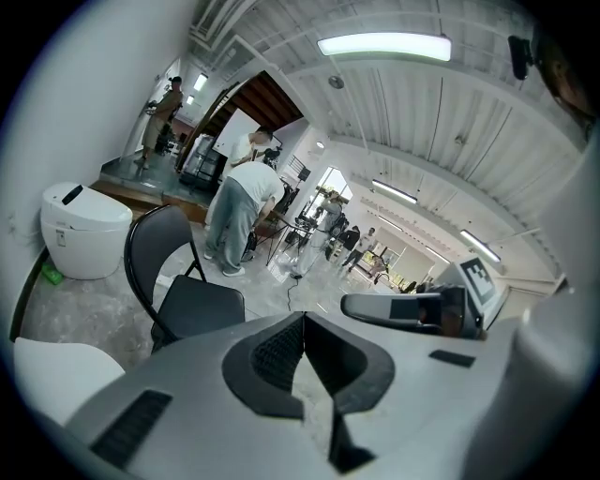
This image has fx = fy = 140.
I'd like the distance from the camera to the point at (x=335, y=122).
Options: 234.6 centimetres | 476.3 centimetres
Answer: 234.6 centimetres
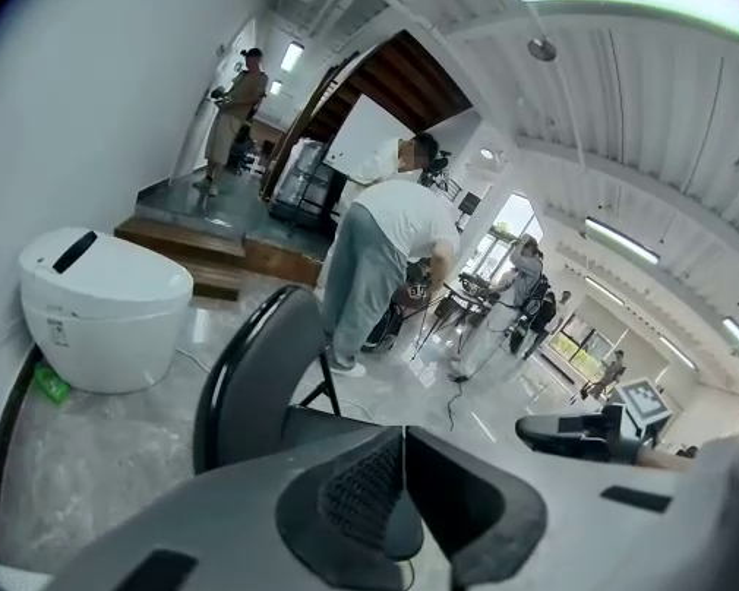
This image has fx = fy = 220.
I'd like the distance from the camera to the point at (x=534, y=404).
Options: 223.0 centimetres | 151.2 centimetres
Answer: 223.0 centimetres
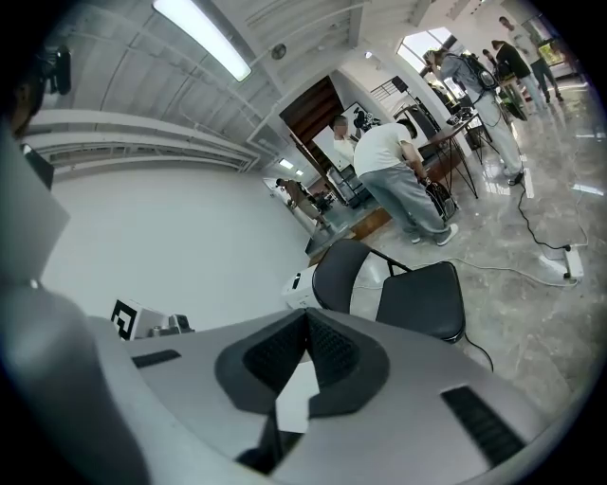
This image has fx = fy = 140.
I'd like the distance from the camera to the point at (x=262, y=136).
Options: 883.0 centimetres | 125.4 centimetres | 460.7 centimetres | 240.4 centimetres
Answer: 240.4 centimetres
